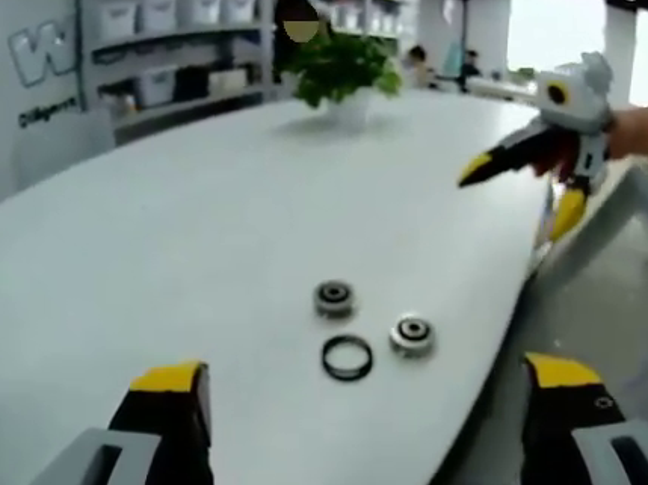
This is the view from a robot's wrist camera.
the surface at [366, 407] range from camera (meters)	0.23
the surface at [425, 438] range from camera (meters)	0.20
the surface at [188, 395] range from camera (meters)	0.08
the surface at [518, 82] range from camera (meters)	3.28
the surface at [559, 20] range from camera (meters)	2.93
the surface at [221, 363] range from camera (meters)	0.27
